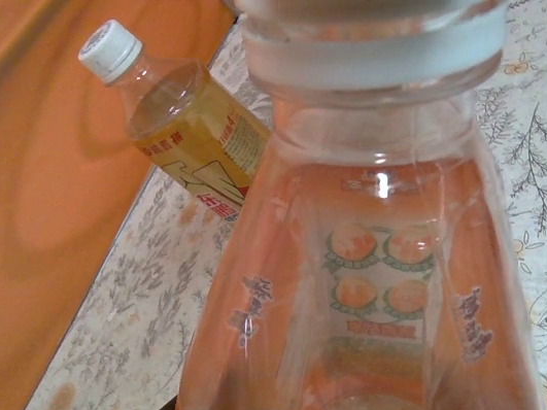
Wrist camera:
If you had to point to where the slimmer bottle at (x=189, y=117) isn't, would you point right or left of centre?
right
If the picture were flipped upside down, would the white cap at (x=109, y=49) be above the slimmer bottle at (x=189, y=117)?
no
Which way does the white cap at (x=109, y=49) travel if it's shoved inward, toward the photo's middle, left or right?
right
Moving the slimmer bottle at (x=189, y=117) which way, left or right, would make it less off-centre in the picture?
right
